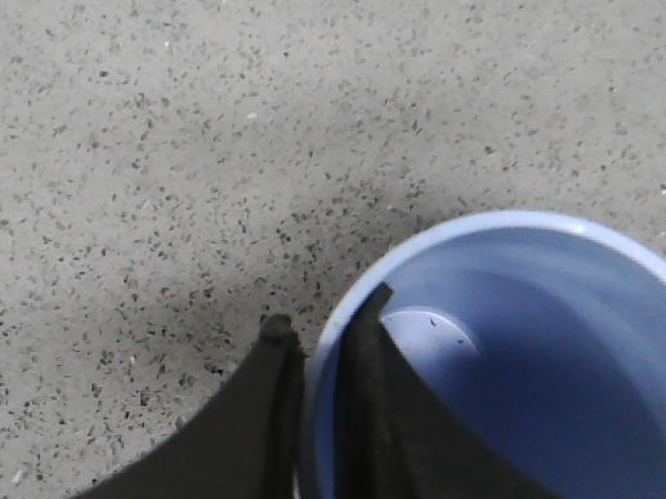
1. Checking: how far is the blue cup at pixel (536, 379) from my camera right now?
17.3 cm
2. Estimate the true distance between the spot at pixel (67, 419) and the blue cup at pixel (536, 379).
14.7 cm
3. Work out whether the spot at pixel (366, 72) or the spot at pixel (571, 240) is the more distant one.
the spot at pixel (366, 72)
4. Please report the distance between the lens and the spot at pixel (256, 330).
21.6 cm
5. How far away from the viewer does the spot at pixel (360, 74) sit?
23.3 cm
